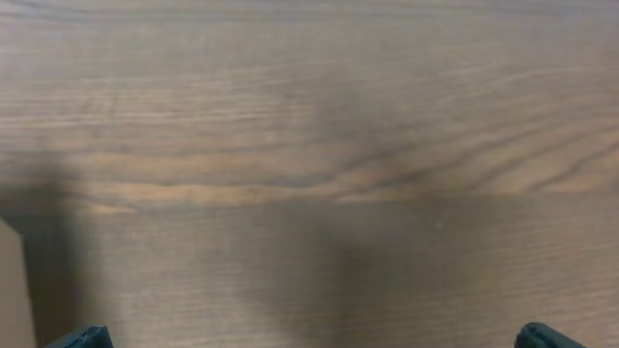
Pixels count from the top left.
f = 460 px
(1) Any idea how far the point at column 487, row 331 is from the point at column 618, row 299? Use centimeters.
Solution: 9.3 centimeters.
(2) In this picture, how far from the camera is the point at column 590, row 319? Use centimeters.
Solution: 28.3 centimeters.
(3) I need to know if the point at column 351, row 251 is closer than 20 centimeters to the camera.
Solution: No.
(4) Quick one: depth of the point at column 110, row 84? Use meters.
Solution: 0.379 meters.
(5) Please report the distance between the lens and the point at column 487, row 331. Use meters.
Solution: 0.278 meters.
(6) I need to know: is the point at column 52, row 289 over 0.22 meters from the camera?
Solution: Yes.
